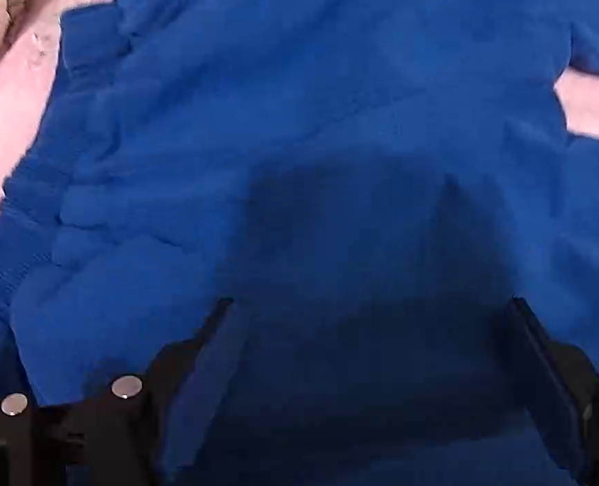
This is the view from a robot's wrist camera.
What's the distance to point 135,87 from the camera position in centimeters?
15.8 cm

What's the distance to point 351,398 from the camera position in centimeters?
11.7 cm

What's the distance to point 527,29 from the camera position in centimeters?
14.9 cm

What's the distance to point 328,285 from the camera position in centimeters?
12.8 cm

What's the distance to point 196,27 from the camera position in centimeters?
16.7 cm

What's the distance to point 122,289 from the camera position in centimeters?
13.0 cm

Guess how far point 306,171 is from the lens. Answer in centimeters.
13.9 cm

